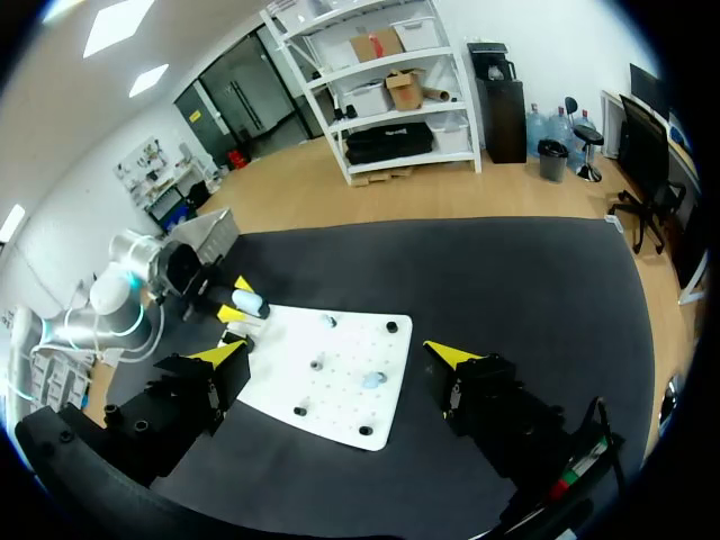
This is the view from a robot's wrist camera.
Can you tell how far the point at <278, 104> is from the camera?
I'd estimate 3.21 m.
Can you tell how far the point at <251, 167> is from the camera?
I'd estimate 4.01 m.
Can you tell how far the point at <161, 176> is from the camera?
I'd estimate 3.32 m.
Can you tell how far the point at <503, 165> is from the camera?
I'd estimate 1.51 m.
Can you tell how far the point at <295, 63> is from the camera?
I'd estimate 1.31 m.
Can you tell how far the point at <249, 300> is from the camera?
I'd estimate 0.32 m.
